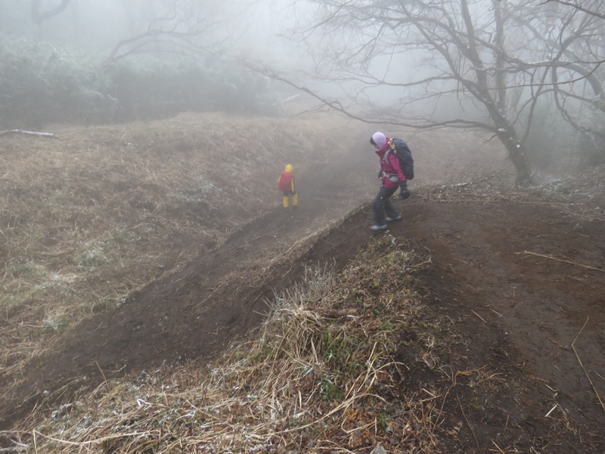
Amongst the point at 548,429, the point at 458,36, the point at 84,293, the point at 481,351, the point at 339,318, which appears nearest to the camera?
the point at 548,429

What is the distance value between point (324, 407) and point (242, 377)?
1.12 metres

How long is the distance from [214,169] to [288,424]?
1093 cm

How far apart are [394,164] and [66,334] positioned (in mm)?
6490

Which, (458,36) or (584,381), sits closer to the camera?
(584,381)

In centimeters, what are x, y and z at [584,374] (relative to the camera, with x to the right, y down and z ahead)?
(236, 123, 291)

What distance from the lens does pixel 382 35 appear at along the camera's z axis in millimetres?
12453

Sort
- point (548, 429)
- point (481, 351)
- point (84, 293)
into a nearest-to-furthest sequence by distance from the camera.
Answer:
point (548, 429), point (481, 351), point (84, 293)

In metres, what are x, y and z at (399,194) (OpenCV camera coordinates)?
(1.80, -0.61, 6.46)

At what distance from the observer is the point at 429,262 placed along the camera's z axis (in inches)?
178

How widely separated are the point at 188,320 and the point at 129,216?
466 centimetres

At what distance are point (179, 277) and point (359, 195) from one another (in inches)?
292

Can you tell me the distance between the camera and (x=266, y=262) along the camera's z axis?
748 cm

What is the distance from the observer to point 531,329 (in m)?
3.41

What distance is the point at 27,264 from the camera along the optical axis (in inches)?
291

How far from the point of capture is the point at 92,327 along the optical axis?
642 centimetres

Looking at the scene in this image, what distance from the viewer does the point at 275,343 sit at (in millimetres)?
3973

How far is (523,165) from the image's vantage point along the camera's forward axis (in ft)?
34.7

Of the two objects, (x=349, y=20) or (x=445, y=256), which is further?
(x=349, y=20)

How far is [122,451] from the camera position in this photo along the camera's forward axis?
10.1 ft

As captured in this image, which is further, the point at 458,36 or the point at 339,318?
the point at 458,36

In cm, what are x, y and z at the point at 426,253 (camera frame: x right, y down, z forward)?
(170, 37, 476)

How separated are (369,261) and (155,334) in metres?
3.87
